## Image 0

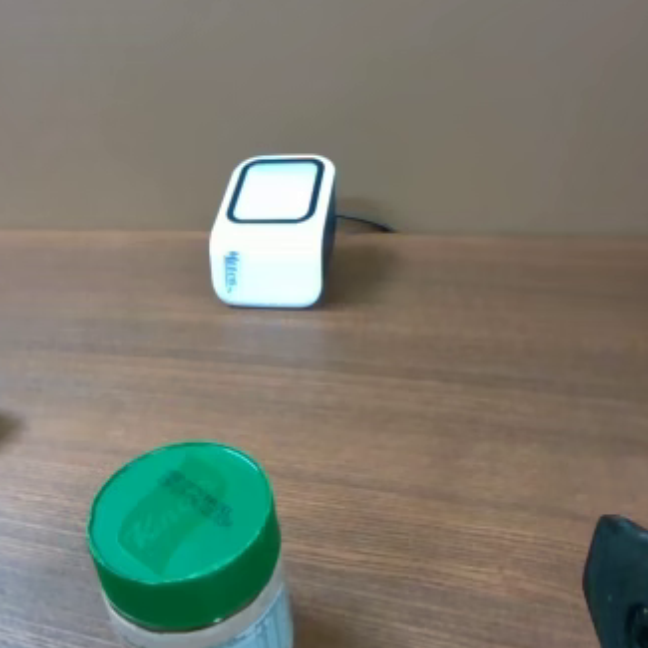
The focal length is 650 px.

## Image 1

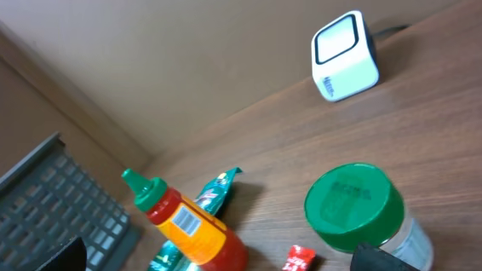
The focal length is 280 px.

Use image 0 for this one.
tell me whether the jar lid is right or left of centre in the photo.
left
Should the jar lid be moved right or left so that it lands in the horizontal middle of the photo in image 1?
left
